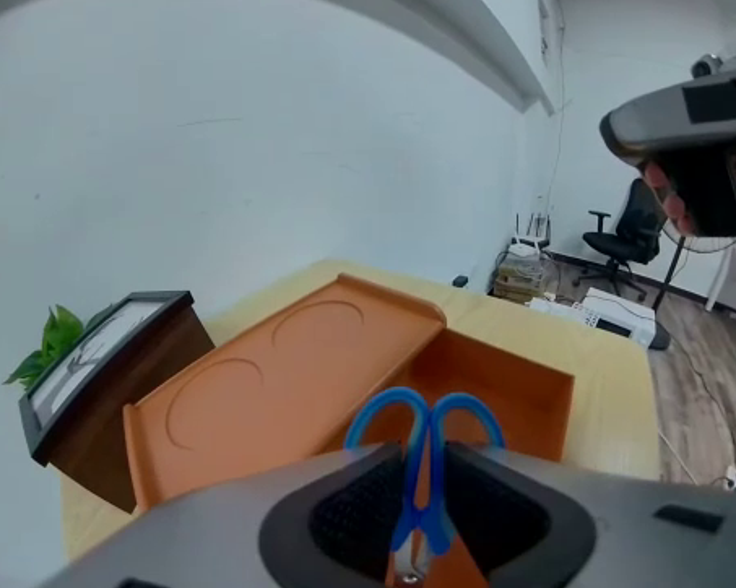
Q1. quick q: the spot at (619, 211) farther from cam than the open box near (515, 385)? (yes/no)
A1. Yes.

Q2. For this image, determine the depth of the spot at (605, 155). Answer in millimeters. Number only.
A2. 1434

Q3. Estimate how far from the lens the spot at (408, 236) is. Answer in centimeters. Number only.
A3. 79.3

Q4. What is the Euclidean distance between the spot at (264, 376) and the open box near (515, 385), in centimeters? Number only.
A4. 20.9

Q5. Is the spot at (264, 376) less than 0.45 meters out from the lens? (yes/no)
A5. Yes.

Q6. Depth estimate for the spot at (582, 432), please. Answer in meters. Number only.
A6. 0.142

